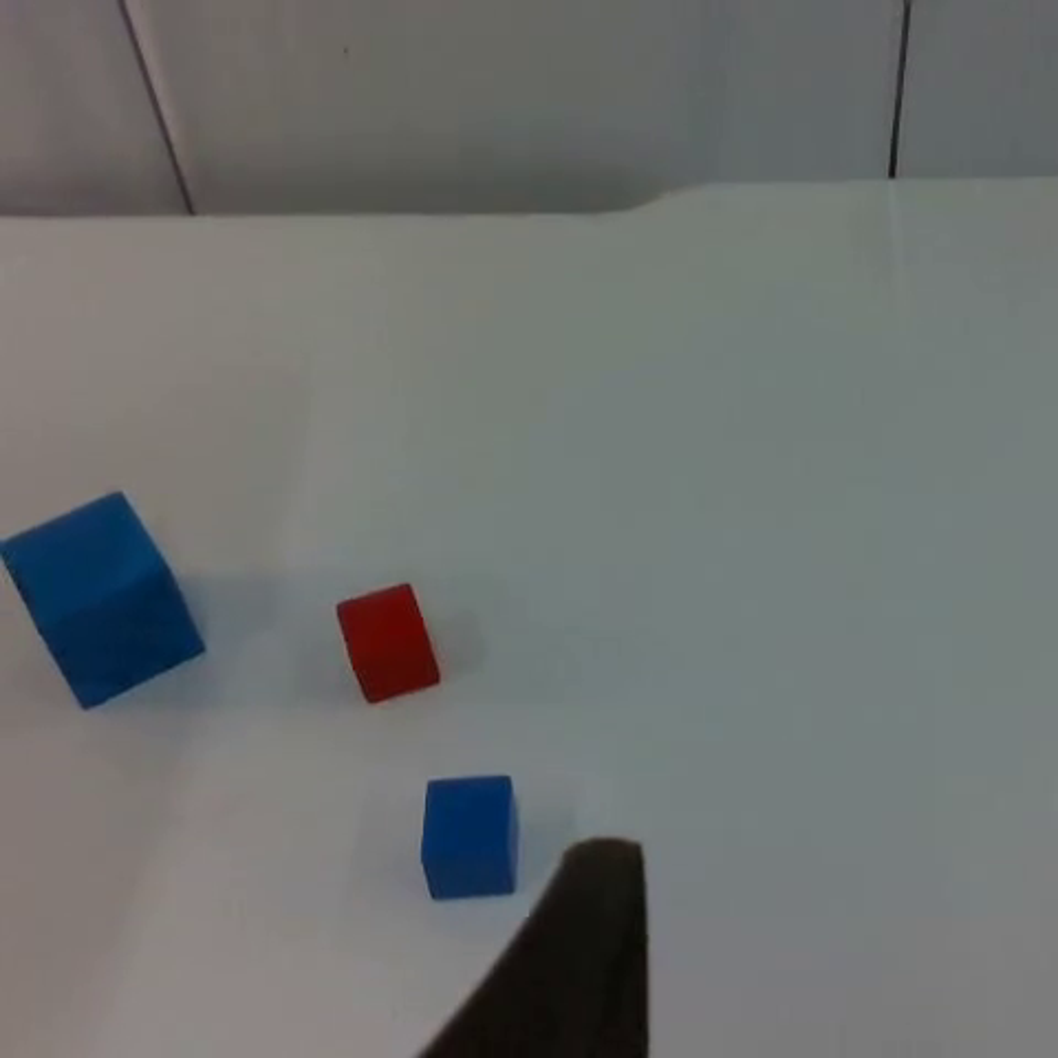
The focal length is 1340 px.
Sweeping your eyes across this photo in one direction, from which side, left or right, should you start so that the small red block near (384, 629) is seen before the blue cube near (95, 583)?
Right.
Seen through the back of a slide of this image, which side holds the blue cube near (95, 583), right or left?
Right.
